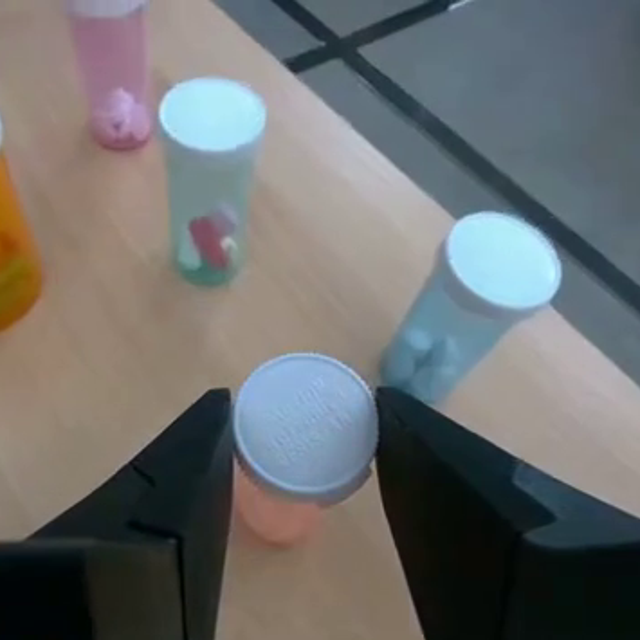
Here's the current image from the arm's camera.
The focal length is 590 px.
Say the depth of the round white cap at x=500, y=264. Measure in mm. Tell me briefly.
The distance between the lens and the round white cap at x=500, y=264 is 128mm.

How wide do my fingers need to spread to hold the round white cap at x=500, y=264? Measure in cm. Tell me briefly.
The estimated width of the round white cap at x=500, y=264 is 2.5cm.

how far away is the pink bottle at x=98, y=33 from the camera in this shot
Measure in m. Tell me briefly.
Looking through the camera, the pink bottle at x=98, y=33 is about 0.175m away.

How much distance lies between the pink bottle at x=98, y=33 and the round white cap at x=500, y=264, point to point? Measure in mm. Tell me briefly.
The pink bottle at x=98, y=33 and the round white cap at x=500, y=264 are 134mm apart.

